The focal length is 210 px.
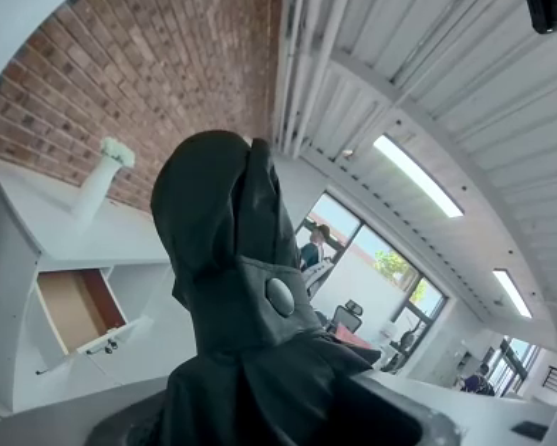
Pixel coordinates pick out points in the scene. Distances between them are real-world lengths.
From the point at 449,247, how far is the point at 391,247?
3.455ft

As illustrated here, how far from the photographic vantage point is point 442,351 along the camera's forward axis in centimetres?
319.0

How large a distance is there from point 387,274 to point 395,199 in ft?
4.663

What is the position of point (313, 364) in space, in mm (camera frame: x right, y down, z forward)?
(16, 62, 81)

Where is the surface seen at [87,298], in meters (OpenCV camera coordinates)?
(-0.723, 0.252, 0.607)

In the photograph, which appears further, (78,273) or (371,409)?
(78,273)

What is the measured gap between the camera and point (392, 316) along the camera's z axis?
3609mm

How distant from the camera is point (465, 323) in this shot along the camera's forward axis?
3305mm

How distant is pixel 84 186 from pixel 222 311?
0.840 metres

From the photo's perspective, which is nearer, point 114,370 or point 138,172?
point 114,370

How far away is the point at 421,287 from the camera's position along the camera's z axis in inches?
144.45

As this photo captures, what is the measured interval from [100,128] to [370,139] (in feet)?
8.451

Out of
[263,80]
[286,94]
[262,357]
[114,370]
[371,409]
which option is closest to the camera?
[371,409]

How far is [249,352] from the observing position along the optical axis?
0.083 metres

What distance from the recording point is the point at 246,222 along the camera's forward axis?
109 millimetres

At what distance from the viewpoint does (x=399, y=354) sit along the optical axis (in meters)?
2.837

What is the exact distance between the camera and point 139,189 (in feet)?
4.618

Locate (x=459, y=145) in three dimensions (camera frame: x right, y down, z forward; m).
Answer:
(1.741, -0.832, 1.746)

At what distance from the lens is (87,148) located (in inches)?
33.08

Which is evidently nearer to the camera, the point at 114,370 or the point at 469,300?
the point at 114,370

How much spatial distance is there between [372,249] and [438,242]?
1199mm

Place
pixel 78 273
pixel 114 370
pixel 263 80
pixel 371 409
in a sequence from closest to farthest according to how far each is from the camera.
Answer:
pixel 371 409
pixel 78 273
pixel 114 370
pixel 263 80

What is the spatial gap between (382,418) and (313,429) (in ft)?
0.091
